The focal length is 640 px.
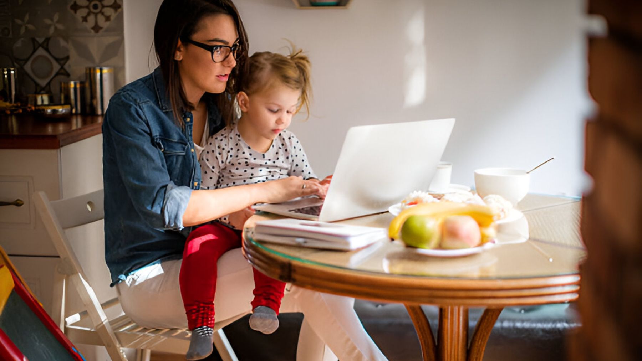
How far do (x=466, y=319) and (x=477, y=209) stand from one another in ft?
1.06

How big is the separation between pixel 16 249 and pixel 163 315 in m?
0.83

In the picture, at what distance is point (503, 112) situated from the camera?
2.75 metres

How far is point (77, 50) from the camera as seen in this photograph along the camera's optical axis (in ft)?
9.18

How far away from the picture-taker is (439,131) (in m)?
1.44

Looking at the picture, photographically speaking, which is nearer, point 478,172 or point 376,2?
point 478,172

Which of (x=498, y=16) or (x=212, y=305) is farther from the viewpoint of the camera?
(x=498, y=16)

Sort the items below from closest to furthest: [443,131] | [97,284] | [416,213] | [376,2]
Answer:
[416,213]
[443,131]
[97,284]
[376,2]

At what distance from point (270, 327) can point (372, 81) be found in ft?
5.17

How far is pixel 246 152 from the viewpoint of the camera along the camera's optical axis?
6.22 feet

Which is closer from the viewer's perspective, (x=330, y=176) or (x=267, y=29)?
(x=330, y=176)

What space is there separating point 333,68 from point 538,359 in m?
1.42

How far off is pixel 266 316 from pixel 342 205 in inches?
12.4

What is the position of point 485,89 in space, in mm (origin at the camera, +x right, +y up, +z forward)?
(701, 388, 2744)

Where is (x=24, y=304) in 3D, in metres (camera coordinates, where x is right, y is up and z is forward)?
(-0.68, -0.28, 1.48)

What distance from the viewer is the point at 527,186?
1.51 metres

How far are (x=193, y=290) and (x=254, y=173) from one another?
0.51 m

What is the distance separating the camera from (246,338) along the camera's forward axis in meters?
2.42

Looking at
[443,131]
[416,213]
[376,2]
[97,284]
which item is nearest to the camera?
[416,213]

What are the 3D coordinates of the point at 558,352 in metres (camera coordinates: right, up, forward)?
(0.85, -0.61, 2.30)

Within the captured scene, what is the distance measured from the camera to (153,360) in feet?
7.96

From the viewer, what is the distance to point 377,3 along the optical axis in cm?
271

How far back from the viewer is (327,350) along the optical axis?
1.73 meters
